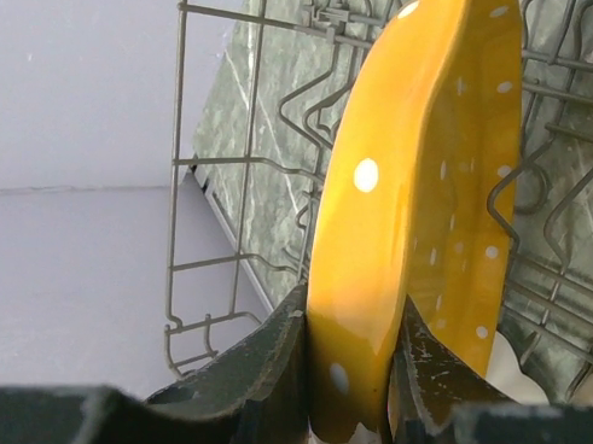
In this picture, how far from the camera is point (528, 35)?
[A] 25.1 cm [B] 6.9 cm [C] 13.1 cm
A
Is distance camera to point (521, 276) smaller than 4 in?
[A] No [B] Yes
A
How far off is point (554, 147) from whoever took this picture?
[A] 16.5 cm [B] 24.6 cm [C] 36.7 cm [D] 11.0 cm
B
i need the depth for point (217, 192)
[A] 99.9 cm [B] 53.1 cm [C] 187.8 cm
B
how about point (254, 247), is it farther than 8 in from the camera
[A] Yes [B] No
A
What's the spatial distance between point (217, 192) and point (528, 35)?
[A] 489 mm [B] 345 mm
B
